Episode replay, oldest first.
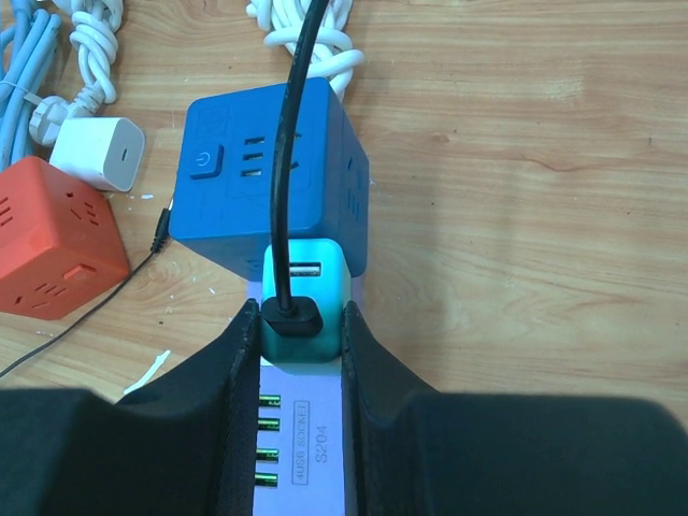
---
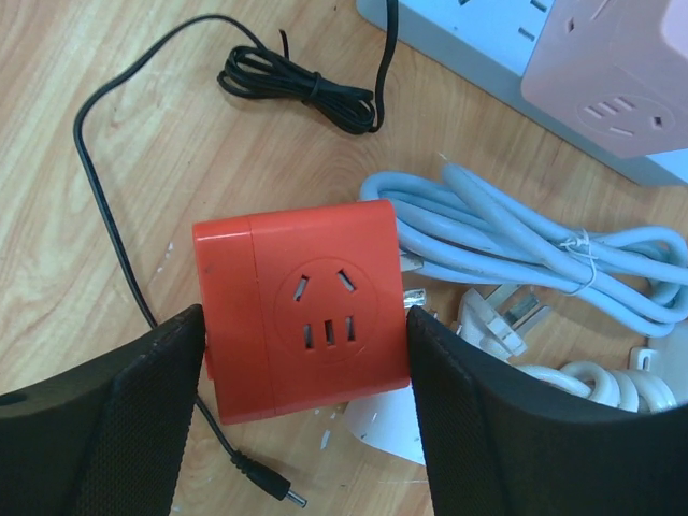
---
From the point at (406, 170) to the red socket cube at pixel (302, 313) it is 100 millimeters.
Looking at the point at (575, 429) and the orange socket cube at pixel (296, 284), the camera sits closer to the point at (575, 429).
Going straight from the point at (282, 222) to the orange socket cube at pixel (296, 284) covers 17 millimeters.
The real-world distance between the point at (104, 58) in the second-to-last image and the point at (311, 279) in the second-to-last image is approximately 252 millimeters.
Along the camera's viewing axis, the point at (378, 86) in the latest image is 172 millimeters out.
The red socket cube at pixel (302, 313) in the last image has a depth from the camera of 124 millimeters.
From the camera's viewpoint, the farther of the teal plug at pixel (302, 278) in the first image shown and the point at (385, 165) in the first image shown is the point at (385, 165) in the first image shown.
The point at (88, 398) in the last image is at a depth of 74 millimeters.
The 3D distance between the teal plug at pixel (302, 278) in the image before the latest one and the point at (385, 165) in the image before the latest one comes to 127 millimeters.
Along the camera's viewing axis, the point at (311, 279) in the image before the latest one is 142 millimeters out.
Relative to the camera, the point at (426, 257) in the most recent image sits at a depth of 172 millimeters.
